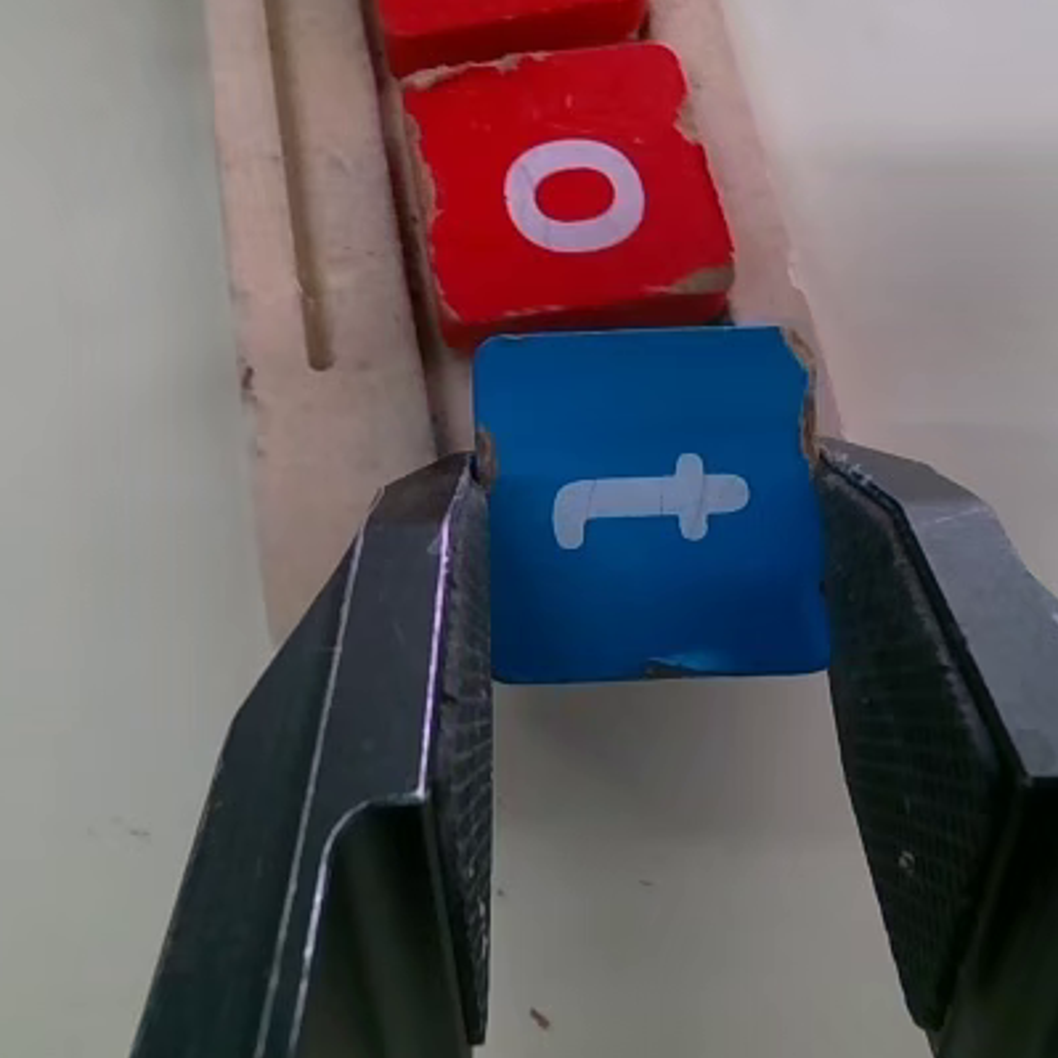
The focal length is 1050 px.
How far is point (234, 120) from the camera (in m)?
0.118
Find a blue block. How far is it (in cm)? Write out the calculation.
Pixel: (656, 550)
Opposite edges: (640, 332), (660, 673)
Apparent span = sqrt((660 - 640)^2 + (673 - 332)^2) = 342 px
Physical span: about 3.1 cm
Distance from the camera = focal length * physical span / apparent span = 1050 * 3.1 / 342 = 9.5 cm
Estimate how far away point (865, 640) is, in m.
0.081
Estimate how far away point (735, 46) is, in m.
0.134
